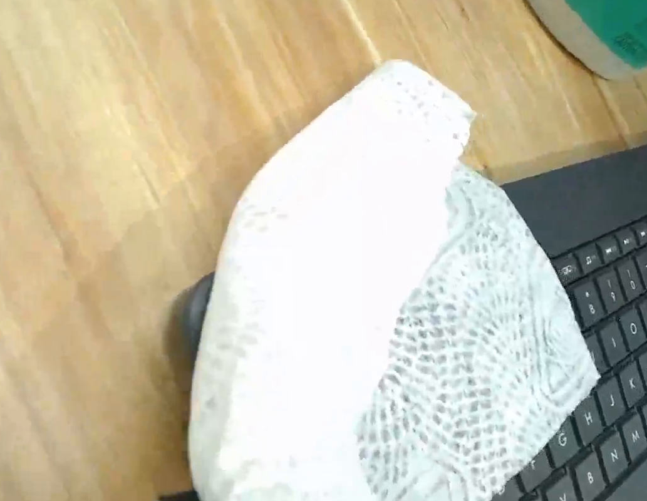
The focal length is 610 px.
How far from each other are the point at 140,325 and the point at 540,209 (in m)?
0.15

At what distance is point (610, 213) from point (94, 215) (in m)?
0.21

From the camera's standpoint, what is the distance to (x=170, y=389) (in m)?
0.15

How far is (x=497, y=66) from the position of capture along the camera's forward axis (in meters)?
0.29

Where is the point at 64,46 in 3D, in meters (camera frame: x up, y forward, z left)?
(0.060, 0.168, 0.071)

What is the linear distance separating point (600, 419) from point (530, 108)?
0.14 meters

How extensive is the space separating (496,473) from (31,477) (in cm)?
12.2

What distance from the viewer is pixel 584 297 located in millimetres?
232

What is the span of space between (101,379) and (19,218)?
0.150 ft

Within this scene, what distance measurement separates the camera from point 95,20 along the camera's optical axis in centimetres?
17.7

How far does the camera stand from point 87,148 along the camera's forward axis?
0.16 m

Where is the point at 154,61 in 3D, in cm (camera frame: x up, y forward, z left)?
(5.8, 18.4, 4.9)

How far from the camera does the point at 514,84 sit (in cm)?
29.3

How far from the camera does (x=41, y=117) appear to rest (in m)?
0.16

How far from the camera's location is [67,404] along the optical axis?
0.13 m

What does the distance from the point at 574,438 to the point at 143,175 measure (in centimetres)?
16.3

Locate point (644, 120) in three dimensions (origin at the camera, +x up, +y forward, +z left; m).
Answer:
(0.076, 0.366, -0.184)

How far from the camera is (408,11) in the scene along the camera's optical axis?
266mm
